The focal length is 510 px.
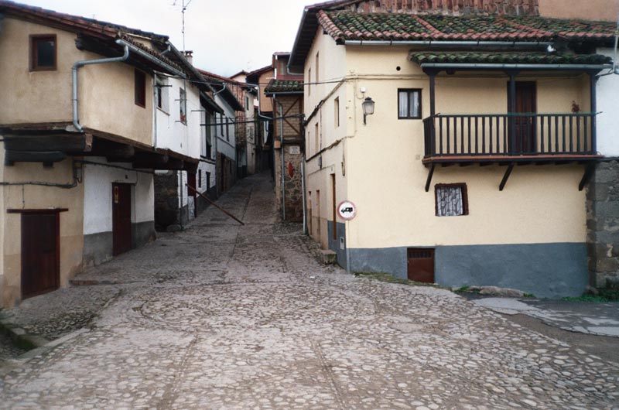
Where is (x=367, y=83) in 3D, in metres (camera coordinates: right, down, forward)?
(1.41, -2.94, 12.39)

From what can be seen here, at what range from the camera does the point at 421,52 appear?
12117 mm

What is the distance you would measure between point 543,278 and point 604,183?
109 inches

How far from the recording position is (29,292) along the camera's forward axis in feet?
34.3

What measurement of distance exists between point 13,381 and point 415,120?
9835mm

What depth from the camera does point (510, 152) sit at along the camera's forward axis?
12242 mm

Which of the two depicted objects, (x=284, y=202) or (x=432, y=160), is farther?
(x=284, y=202)

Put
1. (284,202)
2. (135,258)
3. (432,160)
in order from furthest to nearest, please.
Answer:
1. (284,202)
2. (135,258)
3. (432,160)

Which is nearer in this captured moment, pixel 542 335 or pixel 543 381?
pixel 543 381

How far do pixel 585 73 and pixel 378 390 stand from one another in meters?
10.8

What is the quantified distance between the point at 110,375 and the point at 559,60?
11.5m

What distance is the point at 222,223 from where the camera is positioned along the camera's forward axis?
2244 cm

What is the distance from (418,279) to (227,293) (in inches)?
197

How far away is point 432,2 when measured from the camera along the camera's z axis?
1477 cm

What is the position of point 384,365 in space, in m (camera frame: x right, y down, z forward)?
(0.91, 1.96, 6.27)

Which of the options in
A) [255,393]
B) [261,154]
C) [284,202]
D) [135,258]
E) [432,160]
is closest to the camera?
[255,393]

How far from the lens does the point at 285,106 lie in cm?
2342

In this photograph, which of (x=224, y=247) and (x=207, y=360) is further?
(x=224, y=247)

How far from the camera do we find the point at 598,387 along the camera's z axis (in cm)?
564

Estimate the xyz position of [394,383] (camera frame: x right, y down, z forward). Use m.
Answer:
(0.94, 1.98, 5.70)

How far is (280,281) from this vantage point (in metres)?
11.6

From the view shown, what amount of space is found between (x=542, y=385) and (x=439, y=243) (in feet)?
23.5

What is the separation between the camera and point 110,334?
767 cm
